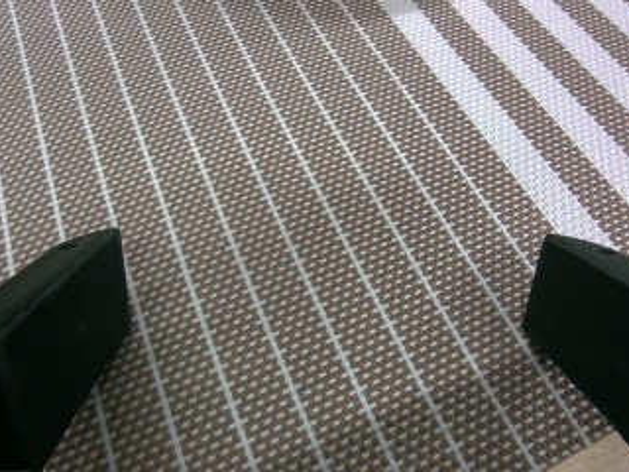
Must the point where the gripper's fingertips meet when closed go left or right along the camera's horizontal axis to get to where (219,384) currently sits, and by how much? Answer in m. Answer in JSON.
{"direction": "left", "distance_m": 0.023}

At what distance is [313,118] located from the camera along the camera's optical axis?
12.3 centimetres

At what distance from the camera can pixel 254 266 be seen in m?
0.10

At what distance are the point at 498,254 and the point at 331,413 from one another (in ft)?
0.18

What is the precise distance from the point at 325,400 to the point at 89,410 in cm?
5.0

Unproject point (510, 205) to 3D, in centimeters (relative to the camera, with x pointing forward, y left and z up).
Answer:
(11.4, -5.1, 0.8)

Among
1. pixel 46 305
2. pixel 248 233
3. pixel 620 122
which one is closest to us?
pixel 46 305

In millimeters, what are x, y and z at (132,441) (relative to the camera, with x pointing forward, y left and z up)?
(84, 37, -42)

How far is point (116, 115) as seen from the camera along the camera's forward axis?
0.12 meters

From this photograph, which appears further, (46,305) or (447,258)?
(447,258)

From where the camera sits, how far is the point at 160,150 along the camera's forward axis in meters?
0.12

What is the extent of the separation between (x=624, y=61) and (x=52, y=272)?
0.17 m

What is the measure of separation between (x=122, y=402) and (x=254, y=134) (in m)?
0.07

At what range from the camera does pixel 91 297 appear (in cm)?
7.2

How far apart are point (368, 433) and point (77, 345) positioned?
0.06 m

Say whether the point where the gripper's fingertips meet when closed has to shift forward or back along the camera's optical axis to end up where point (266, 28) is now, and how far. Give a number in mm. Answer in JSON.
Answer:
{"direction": "forward", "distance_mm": 25}

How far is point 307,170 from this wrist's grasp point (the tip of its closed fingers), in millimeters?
26

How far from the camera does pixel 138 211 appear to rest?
0.351 ft

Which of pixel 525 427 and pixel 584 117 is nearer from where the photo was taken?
pixel 525 427

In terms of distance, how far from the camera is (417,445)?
0.288 feet

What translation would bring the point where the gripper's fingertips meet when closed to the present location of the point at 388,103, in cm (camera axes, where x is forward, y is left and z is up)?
(1.4, -1.9, 4.7)

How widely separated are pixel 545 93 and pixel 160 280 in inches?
4.87

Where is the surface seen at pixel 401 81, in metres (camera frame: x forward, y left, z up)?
(0.132, -0.026, 0.047)

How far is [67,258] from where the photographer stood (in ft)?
0.23

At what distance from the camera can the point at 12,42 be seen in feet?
0.43

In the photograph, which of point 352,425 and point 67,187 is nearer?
point 352,425

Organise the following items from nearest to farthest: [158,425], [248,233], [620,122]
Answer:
[158,425]
[248,233]
[620,122]
